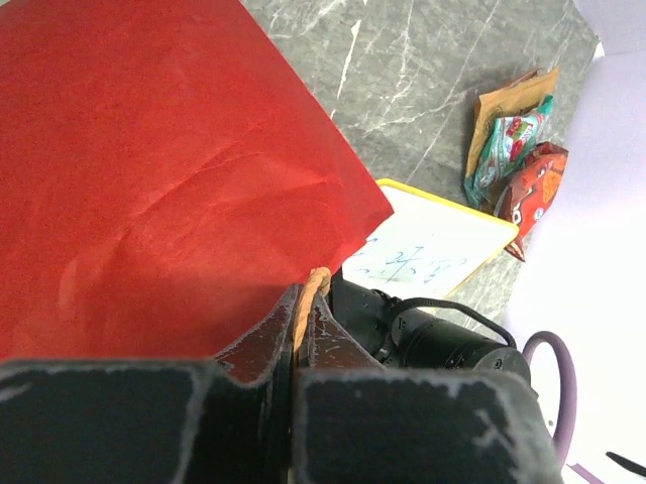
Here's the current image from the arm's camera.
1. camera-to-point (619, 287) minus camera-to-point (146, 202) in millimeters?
609 mm, approximately.
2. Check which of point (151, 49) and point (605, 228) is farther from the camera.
Point (605, 228).
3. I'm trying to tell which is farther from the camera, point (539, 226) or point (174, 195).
Point (539, 226) sits farther back.
